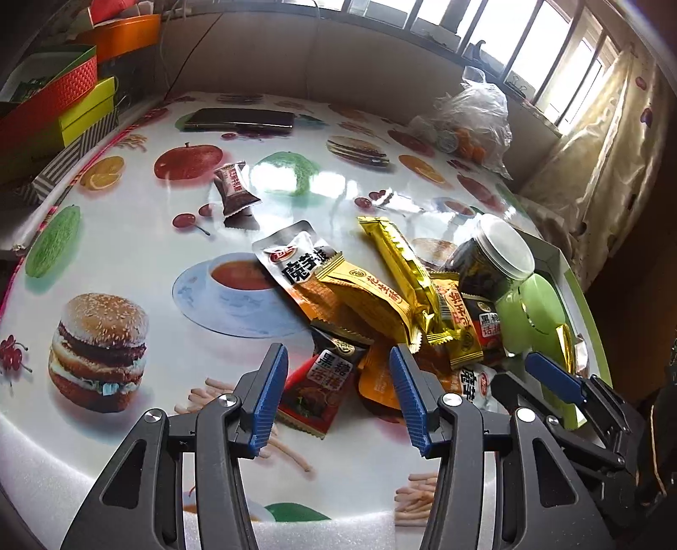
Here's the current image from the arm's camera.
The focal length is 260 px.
Judging from the image, how far is the table seen at (126, 270) from the dark phone seen at (238, 118)? Tell me briefly.
Somewhere around 10.9 inches.
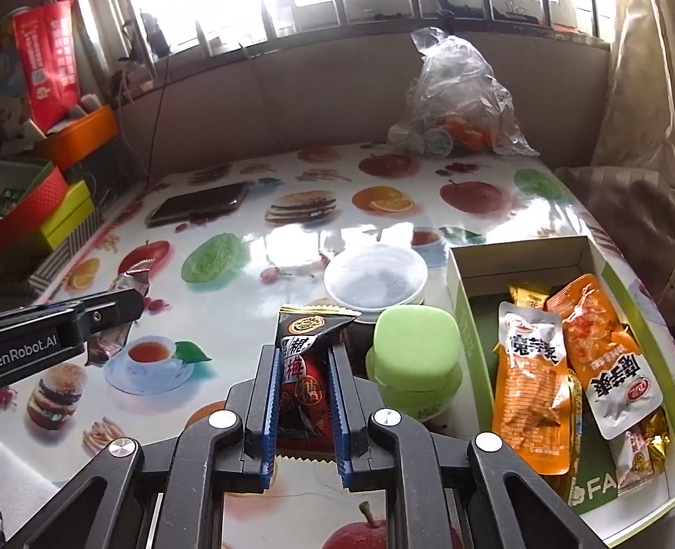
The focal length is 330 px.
Judging from the image, how far is the orange packets seen at (530, 403) from the green jar seen at (414, 359)? Tell me briefly.
Somewhere around 3.0 inches.
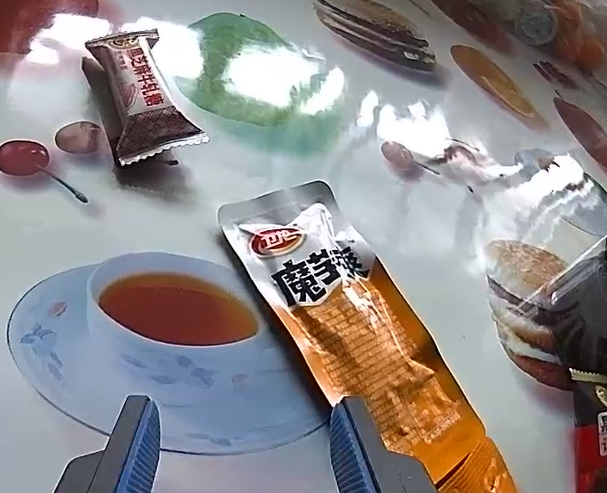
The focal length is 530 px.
Judging from the image, how far is the brown candy seen at (140, 100) from the surface at (39, 263)? Tell me briefly.
Somewhere around 2.9 inches.
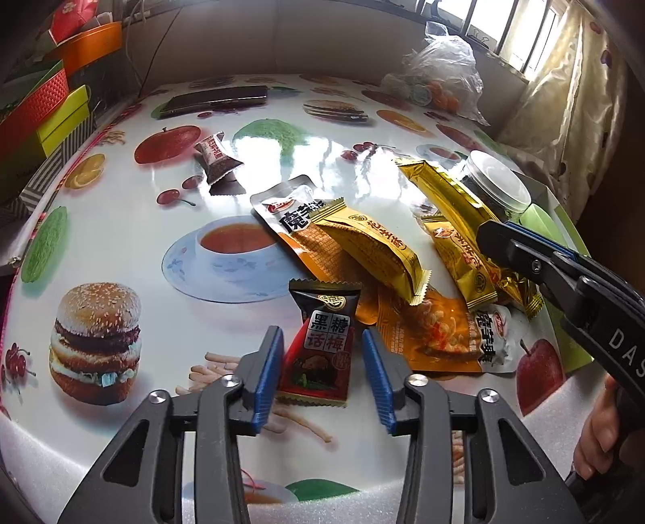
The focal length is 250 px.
Judging from the image, how far is the worktop seen at (121, 226) from the dark red plum packet seen at (323, 343)? Tell me briefly.
Somewhere around 7.0 inches.
